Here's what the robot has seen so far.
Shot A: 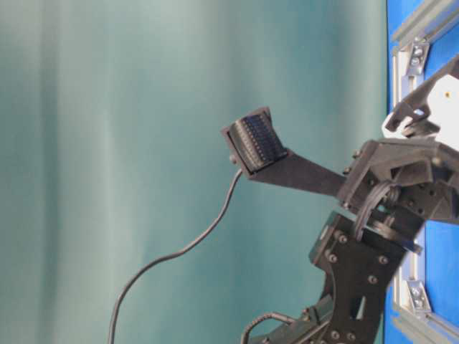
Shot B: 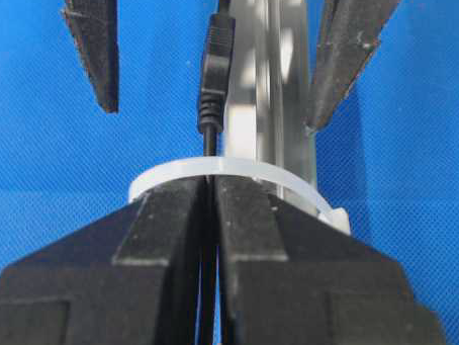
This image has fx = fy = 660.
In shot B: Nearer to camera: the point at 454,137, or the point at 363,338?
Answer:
That's the point at 363,338.
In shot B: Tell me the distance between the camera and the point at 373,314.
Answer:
It's roughly 73 millimeters from the lens.
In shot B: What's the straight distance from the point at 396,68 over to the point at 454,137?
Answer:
Roughly 35 millimeters.
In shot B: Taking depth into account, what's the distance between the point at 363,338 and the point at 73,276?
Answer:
Looks like 35 millimeters.
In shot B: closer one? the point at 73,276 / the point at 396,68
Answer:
the point at 73,276
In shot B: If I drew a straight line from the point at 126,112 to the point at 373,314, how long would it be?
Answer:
Approximately 183 millimeters.
